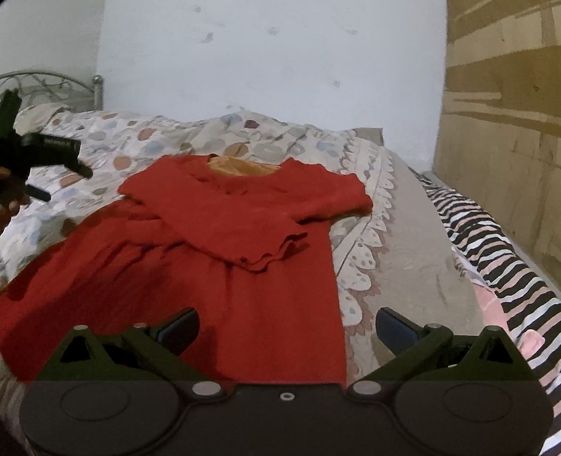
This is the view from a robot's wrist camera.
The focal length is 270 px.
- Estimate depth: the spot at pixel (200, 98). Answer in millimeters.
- The camera is 1503 millimeters from the spot at pixel (200, 98).
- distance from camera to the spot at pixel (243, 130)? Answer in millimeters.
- 707 millimeters from the camera.
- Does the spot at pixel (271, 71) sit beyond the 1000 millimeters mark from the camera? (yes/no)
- Yes
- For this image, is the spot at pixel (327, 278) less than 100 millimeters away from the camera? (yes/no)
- No
